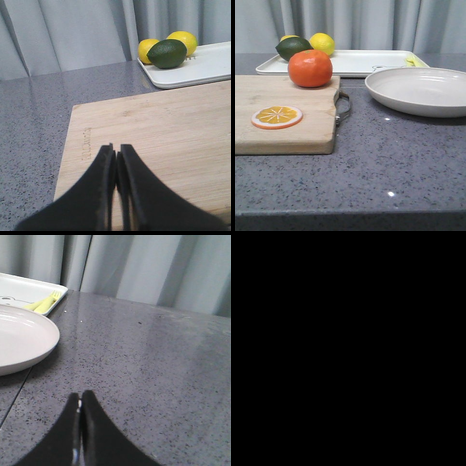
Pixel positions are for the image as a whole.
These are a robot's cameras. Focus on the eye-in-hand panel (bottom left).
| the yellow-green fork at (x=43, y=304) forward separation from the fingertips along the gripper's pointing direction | 39.0 centimetres |
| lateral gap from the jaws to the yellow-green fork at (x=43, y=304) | left by 7.6 centimetres |
